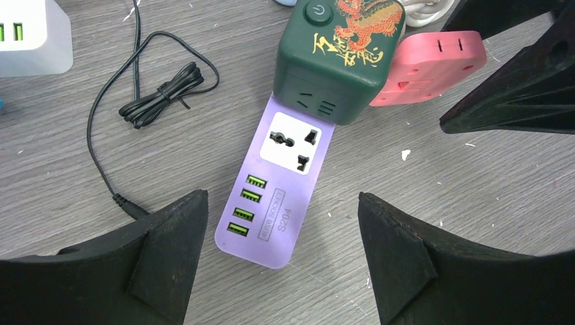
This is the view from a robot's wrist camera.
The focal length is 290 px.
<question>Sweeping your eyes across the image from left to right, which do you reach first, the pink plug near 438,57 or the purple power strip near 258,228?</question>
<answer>the purple power strip</answer>
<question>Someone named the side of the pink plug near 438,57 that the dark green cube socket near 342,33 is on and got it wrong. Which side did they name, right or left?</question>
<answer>right</answer>
